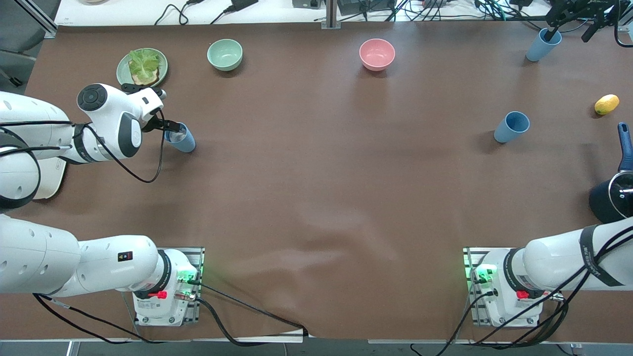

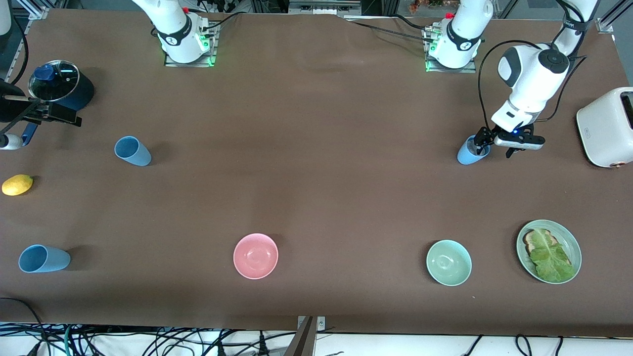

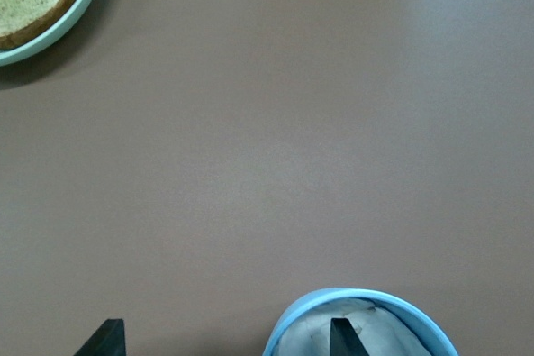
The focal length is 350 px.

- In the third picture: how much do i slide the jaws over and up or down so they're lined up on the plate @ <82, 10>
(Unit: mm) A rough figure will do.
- 119 mm to the left and 193 mm up.
